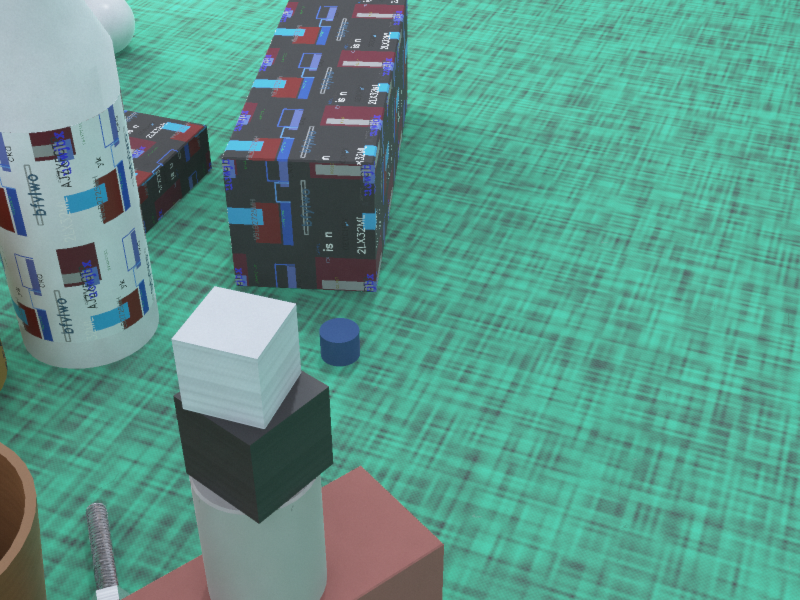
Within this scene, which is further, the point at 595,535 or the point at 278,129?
the point at 278,129

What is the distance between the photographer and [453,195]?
0.61m

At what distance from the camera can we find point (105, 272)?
47.1cm

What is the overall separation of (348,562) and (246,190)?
215 mm

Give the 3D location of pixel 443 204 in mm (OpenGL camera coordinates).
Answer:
(24, 52, -605)

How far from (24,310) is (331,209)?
0.472ft

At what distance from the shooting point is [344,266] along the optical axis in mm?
531

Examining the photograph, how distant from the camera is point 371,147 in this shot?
50.7 cm

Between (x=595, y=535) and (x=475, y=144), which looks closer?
(x=595, y=535)

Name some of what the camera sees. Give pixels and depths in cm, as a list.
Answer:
- box [319, 148]: 50.7 cm
- cube [238, 356]: 27.1 cm

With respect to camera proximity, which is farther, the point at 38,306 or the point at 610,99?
the point at 610,99

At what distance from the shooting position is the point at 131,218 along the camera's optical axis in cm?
47.4

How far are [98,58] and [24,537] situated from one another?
20.5 centimetres

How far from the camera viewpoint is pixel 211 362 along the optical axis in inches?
10.85

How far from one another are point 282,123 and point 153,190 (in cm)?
9.4

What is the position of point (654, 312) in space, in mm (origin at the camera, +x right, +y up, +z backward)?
(122, -6, -526)

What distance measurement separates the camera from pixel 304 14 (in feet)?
2.07

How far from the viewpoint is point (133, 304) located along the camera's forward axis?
49.1 centimetres
